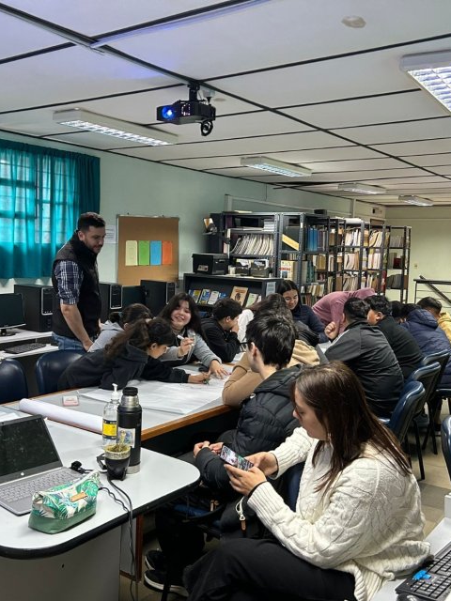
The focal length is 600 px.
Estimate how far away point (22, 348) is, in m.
4.949
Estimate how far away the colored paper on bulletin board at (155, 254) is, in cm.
726.2
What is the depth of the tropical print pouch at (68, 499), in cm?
172.0
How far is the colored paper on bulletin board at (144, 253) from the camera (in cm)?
709.4
